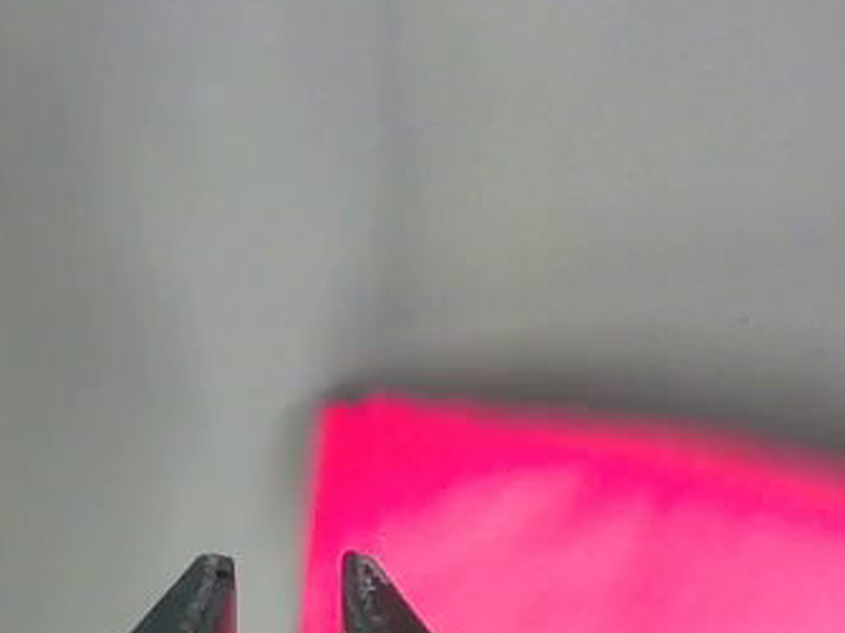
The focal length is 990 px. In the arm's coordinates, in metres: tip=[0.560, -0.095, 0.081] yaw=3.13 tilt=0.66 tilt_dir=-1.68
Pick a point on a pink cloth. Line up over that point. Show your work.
Pink cloth: pixel (694, 598)
Where the gripper would land: (268, 491)
Gap right in the image ≈ 0.090 m
Gap up in the image ≈ -0.026 m
Image right, in the arm's axes = (cos(yaw), sin(yaw)) = (cos(3.13), sin(3.13)) = (-1.000, 0.012)
Image up, in the arm's axes = (-sin(yaw), cos(yaw)) = (-0.012, -1.000)
Move = gap right × image right + gap up × image up = 0.090 × (-1.000, 0.012) + (-0.026) × (-0.012, -1.000) = (-0.090, 0.027) m
Goal = tip + move = (0.560, -0.095) + (-0.090, 0.027) = (0.470, -0.068) m
Distance to move = √((-0.090)² + 0.027²) = 0.094 m
Lined up already (within 0.02 m)? 0.094 ≥ 0.02, so no
